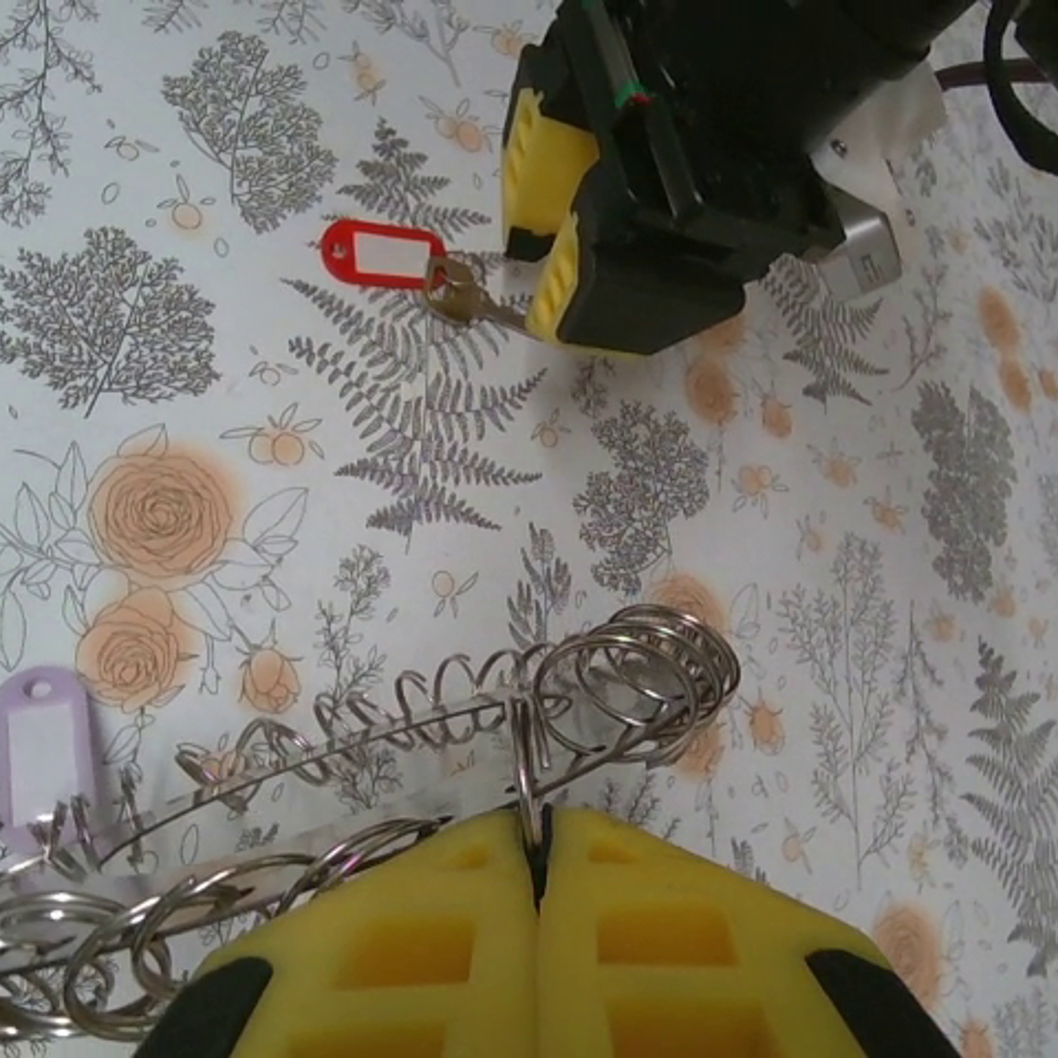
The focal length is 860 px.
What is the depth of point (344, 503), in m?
0.279
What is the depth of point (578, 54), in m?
0.223
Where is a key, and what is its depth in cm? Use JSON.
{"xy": [457, 298], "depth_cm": 31.6}
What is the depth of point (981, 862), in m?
0.395
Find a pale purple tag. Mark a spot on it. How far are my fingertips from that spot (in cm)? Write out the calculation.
Where the fingertips would meet: at (535, 856), depth ≈ 9.3 cm
Pale purple tag: at (40, 721), depth ≈ 22.2 cm
Ahead = object depth - fingertip depth = 22.2 - 9.3 = 12.9 cm
Right of the fingertips ≈ -12.7 cm
Down from the fingertips ≈ 1.5 cm
Straight-line distance = √(ahead² + right² + down²) = √(12.9² + (-12.7)² + 1.5²) = 18.2 cm
